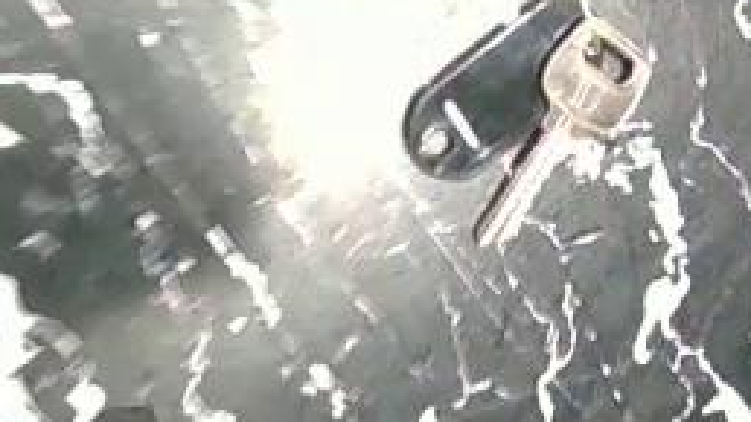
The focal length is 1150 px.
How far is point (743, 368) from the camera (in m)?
0.284
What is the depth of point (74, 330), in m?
0.228
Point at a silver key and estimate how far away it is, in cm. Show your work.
Location: (595, 77)
Edge pixels: (480, 214), (628, 41)
Apparent span = sqrt((628 - 480)^2 + (214 - 41)^2) = 228 px
Real span: about 4.9 cm
Distance from the camera = focal length * real span / apparent span = 1150 * 4.9 / 228 = 24.7 cm
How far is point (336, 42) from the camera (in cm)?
22.7
